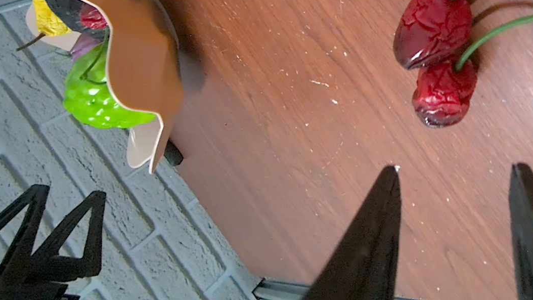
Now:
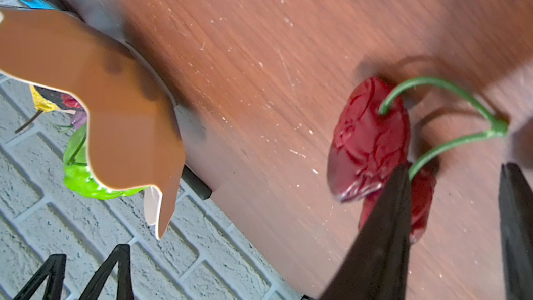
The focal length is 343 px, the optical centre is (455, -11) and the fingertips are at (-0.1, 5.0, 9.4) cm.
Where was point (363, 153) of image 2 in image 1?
[436, 23]
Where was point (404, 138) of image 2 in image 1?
[468, 20]
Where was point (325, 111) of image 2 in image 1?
[370, 26]
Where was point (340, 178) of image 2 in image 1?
[411, 46]
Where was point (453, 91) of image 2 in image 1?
out of view
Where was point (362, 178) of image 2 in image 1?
[435, 41]
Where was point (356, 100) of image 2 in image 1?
out of view
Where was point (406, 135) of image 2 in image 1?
[468, 19]
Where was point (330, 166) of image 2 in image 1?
[399, 37]
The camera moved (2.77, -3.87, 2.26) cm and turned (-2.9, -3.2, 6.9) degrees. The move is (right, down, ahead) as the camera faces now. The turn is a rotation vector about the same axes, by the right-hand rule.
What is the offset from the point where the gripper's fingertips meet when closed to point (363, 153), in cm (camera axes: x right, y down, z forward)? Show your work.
Match in image 1: (436, 23)
Lens distortion: small
Without the rotation = (436, 23) rotated by (2.9, 3.2, -6.9) degrees = (458, 6)
Disparity in y = 6 - 153 = -147 px
Pixels from centre = 6 - (-11) = 17 px
Depth = (focal length × move down - pixels from centre × move ahead) / disparity = (343 × (-3.87) - 17 × 2.26) / (-147) = (-1327.41 - 38.42) / (-147) = -1365.83 / (-147) = 9.3 cm
Right of the camera ≈ -2.5 cm
Down from the camera ≈ 4.2 cm
Offset = (right, down, depth) - fingertips = (-2.5, 4.2, 9.3) - (-0.1, 5.0, 9.4) = (-2.4, -0.8, -0.1) cm
Is that point where the fingertips would close? maybe
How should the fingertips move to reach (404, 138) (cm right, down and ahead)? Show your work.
Match in image 1: (468, 20)
Lens distortion: small
Without the rotation = (468, 20) rotated by (2.9, 3.2, -6.9) degrees = (490, 0)
Disparity in y = 0 - 138 = -138 px
Pixels from centre = 0 - (-11) = 11 px
Depth = (focal length × move down - pixels from centre × move ahead) / disparity = (343 × (-3.87) - 11 × 2.26) / (-138) = (-1327.41 - 24.86) / (-138) = -1352.27 / (-138) = 9.8 cm
Right of the camera ≈ -1.5 cm
Down from the camera ≈ 4.0 cm
Offset = (right, down, depth) - fingertips = (-1.5, 4.0, 9.8) - (-0.1, 5.0, 9.4) = (-1.4, -1.0, 0.4) cm
Is that point where the fingertips would close? maybe
